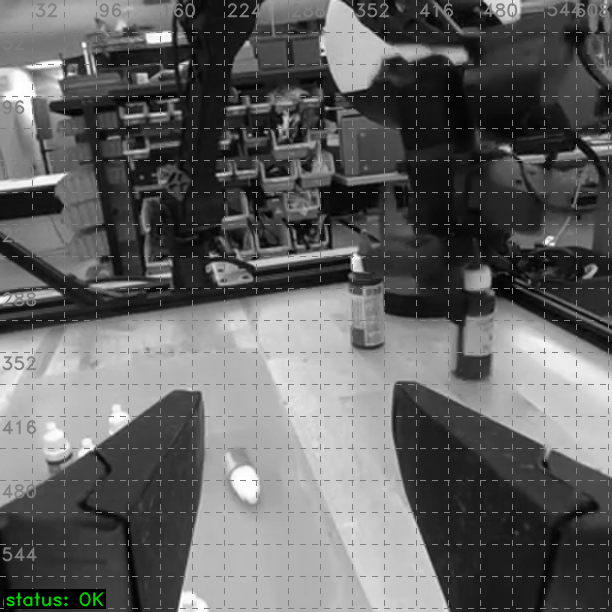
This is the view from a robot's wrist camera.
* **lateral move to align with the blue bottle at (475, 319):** 7 inches to the right
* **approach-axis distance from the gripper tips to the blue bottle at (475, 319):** 13 inches
